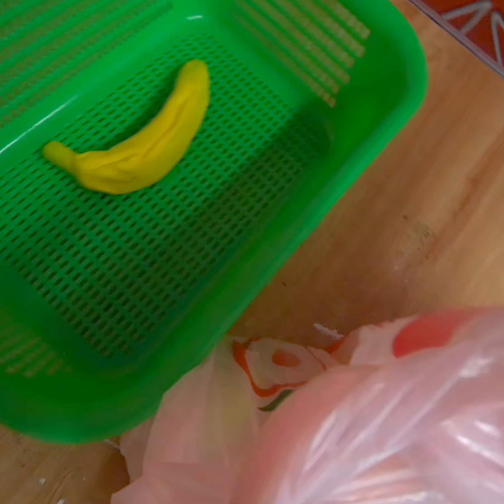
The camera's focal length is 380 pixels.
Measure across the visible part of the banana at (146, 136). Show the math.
Real size ≈ 13.1 cm
Edge pixels: (75, 178), (209, 101)
Size in pixels = sqrt((209 - 75)^2 + (178 - 101)^2) = 155 px
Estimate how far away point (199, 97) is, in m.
0.33
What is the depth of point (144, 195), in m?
0.32
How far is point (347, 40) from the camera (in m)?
0.31
